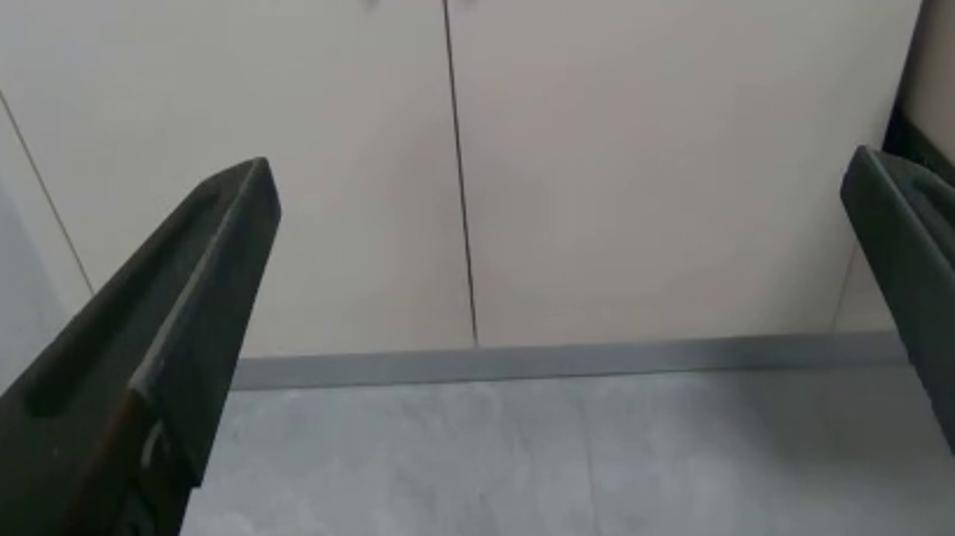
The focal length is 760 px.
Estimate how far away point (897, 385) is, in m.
0.92
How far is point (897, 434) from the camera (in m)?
0.87
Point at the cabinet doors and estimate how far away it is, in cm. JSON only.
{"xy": [649, 62], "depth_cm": 66.8}
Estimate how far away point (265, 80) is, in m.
0.67
